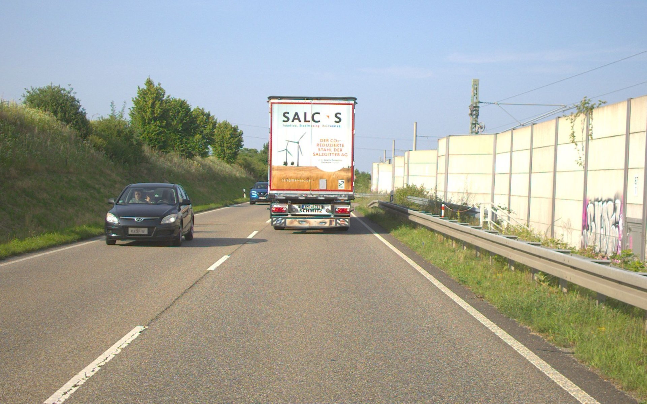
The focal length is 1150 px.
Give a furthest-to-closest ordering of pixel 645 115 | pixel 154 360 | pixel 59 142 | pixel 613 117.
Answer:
pixel 59 142, pixel 613 117, pixel 645 115, pixel 154 360

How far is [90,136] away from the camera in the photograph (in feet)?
213

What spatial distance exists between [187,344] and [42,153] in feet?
124

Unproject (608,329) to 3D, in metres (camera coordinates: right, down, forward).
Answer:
(2.98, 1.36, 11.99)

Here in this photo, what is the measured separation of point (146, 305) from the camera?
1388cm

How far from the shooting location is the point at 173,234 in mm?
27644

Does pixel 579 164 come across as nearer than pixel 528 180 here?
Yes

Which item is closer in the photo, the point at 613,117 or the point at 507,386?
the point at 507,386

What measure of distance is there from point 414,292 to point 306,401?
8267 mm

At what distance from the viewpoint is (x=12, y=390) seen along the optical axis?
8152 millimetres

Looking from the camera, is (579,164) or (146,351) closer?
(146,351)

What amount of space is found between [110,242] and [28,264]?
7.16 m

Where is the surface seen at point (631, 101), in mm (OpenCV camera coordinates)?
(9255, -2866, 34488)

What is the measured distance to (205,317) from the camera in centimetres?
1264

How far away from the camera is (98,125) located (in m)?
66.0

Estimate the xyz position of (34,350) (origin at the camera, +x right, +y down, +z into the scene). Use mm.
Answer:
(-2482, 1314, 9998)

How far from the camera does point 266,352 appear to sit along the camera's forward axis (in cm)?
1025

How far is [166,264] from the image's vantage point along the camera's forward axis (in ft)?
66.1

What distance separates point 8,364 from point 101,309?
400cm

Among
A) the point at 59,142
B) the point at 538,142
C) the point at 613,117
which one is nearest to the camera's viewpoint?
the point at 613,117

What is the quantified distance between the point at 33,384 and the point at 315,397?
2116 mm

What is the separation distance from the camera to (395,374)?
9132 mm

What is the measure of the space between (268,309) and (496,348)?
3.59 m
